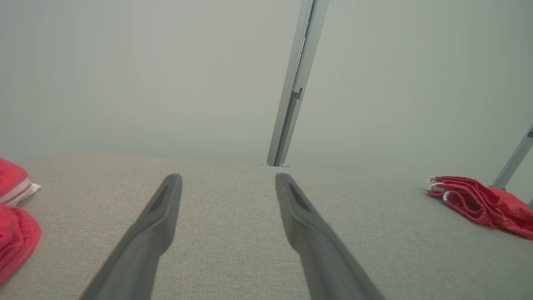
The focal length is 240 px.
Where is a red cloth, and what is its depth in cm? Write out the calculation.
Pixel: (489, 206)
Edge pixels: (479, 223), (492, 187)
Size in pixels = √((492 − 479)² + (223 − 187)²) = 38 px
Real size ≈ 6.5 cm
Distance from the camera = focal length × real size ÷ size in pixels = 240 × 6.5 ÷ 38 = 41.1 cm
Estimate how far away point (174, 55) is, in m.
0.659
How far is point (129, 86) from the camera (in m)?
0.678
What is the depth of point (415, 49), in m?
0.719
